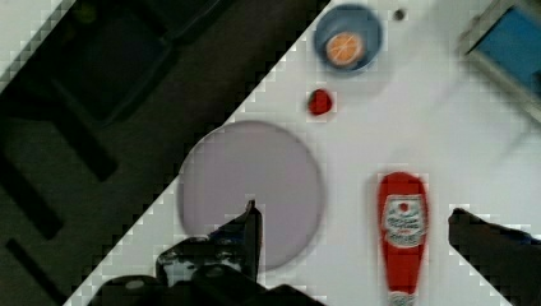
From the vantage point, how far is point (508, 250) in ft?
0.425

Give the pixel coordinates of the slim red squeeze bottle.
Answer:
[402,232]

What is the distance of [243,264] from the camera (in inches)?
4.46

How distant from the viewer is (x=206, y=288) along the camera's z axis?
0.097m

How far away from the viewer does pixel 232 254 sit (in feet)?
0.377

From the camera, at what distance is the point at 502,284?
5.23 inches
